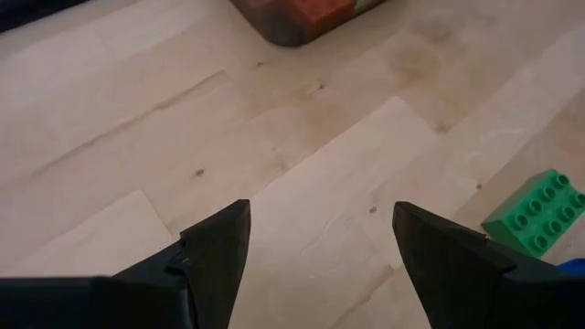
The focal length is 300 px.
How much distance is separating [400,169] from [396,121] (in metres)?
0.041

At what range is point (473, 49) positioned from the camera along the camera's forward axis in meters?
0.270

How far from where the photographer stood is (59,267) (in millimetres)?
172

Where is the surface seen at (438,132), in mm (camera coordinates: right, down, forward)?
(114, -29, 234)

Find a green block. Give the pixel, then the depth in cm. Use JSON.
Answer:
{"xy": [536, 212], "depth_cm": 19.3}

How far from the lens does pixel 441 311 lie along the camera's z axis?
0.077m

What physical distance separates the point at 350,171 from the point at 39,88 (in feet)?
0.756

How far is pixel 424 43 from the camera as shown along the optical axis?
10.49 inches

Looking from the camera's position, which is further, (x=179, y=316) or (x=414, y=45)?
(x=414, y=45)

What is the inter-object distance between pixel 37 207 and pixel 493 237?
300 millimetres

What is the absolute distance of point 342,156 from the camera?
21.7cm

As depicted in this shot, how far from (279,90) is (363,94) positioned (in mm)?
68

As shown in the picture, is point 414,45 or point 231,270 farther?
point 414,45

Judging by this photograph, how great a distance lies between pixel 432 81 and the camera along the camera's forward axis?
0.824 ft

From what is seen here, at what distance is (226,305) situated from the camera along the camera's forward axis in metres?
0.083

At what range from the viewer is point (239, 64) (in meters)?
0.236

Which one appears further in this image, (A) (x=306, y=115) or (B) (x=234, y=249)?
(A) (x=306, y=115)

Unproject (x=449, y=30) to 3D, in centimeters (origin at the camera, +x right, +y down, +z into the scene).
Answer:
(14.5, -12.9, 27.6)
